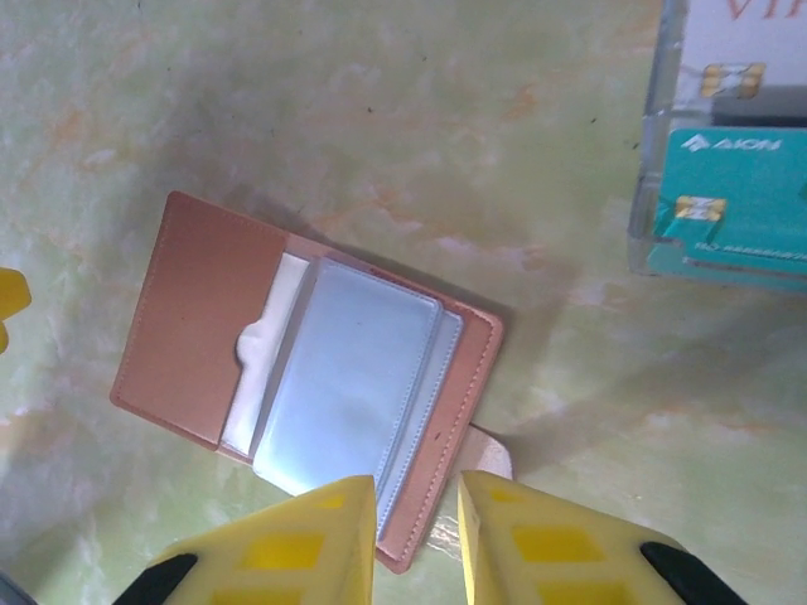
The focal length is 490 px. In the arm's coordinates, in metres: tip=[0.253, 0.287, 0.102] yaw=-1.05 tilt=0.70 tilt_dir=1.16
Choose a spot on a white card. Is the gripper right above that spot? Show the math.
White card: at (744, 51)
Where the gripper would land: (530, 430)
Error right in the picture ≈ 0.063 m
Error up in the picture ≈ 0.090 m
Picture right, in the arm's axes = (cos(yaw), sin(yaw)) = (cos(-1.05), sin(-1.05)) = (0.498, -0.867)
Picture up, in the arm's axes = (-sin(yaw), cos(yaw)) = (0.867, 0.498)
Move = error right * picture right + error up * picture up = 0.063 * (0.498, -0.867) + 0.090 * (0.867, 0.498) = (0.109, -0.010) m
New position = tip + move = (0.253, 0.287) + (0.109, -0.010) = (0.362, 0.277) m
Distance to move = sqrt(0.109^2 + (-0.010)^2) = 0.109 m
Lined up (within 0.02 m)? 0.109 >= 0.02, so no
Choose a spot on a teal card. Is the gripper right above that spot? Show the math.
Teal card: at (737, 208)
Where the gripper would land: (530, 430)
Error right in the picture ≈ 0.062 m
Error up in the picture ≈ 0.062 m
Picture right, in the arm's axes = (cos(yaw), sin(yaw)) = (cos(-1.05), sin(-1.05)) = (0.498, -0.867)
Picture up, in the arm's axes = (-sin(yaw), cos(yaw)) = (0.867, 0.498)
Move = error right * picture right + error up * picture up = 0.062 * (0.498, -0.867) + 0.062 * (0.867, 0.498) = (0.085, -0.023) m
New position = tip + move = (0.253, 0.287) + (0.085, -0.023) = (0.338, 0.264) m
Distance to move = sqrt(0.085^2 + (-0.023)^2) = 0.088 m
Lined up (within 0.02 m)? 0.088 >= 0.02, so no
